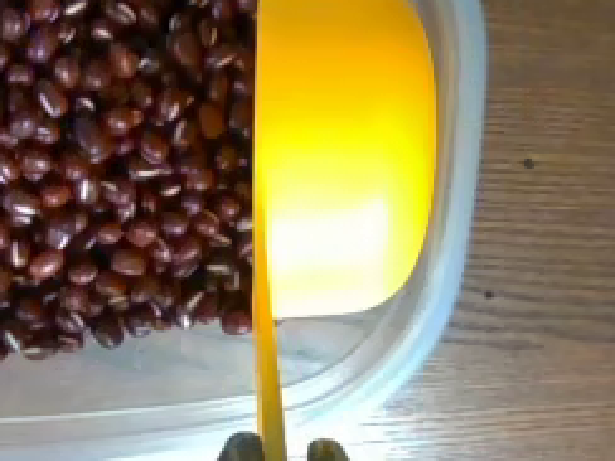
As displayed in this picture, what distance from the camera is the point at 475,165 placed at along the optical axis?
159 millimetres

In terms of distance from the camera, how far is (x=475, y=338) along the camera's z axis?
0.868 feet

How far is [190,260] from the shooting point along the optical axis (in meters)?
0.181

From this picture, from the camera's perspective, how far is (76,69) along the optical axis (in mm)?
161

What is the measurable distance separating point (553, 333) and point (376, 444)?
0.069 meters

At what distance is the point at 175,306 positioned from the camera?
186mm

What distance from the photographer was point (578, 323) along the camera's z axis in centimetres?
27.5

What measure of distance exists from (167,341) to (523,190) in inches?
4.59

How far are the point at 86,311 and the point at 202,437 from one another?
37mm

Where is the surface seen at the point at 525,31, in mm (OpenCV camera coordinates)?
(64, -59, 239)

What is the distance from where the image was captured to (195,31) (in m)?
0.167

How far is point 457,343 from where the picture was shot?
0.263 m

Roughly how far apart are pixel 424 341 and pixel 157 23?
0.278ft

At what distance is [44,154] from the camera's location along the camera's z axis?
0.525ft

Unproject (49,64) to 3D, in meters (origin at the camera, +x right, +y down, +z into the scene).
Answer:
(-0.051, -0.033, 0.159)

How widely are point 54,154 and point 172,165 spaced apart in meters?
0.025

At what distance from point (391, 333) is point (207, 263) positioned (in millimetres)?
44

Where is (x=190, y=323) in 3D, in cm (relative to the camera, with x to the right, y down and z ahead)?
(-2.7, 2.1, 18.8)

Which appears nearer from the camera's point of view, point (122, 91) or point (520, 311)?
point (122, 91)
